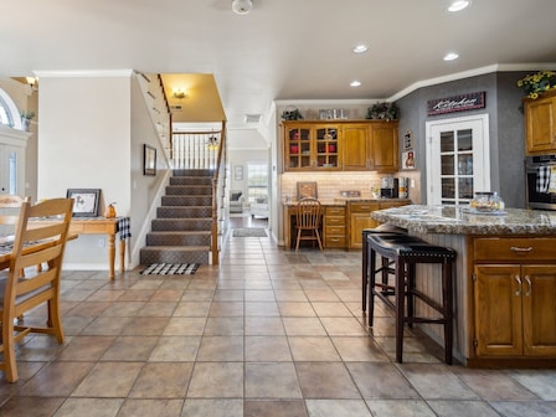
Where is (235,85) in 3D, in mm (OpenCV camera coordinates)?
(-747, -2080, 5193)

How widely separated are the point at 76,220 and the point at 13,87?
4.31 m

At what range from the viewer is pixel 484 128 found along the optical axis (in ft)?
15.9

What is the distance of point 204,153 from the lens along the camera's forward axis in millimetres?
8235

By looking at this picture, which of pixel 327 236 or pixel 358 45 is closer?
pixel 358 45

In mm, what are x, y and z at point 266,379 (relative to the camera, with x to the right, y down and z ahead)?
(-86, 1009, 1939)

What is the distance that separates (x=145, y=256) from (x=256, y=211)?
710cm

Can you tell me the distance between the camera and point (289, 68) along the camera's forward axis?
4469 millimetres

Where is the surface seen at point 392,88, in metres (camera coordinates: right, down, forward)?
(1.94, -2.09, 5.68)

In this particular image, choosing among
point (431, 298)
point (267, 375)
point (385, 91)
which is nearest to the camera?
point (267, 375)

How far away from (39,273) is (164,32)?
266 cm

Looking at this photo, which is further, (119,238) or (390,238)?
(119,238)

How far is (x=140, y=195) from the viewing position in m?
4.69

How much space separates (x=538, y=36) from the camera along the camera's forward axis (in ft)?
12.5

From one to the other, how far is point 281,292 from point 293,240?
8.41ft

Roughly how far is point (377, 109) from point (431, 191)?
182 cm

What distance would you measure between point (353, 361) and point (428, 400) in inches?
18.4

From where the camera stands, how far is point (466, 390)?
6.45 ft

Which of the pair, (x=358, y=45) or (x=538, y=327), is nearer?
(x=538, y=327)

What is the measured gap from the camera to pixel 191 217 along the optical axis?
5472 mm

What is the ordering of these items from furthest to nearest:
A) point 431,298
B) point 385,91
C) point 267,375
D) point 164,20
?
point 385,91 → point 164,20 → point 431,298 → point 267,375

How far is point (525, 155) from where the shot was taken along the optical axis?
15.5 ft

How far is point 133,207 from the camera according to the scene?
4.38m
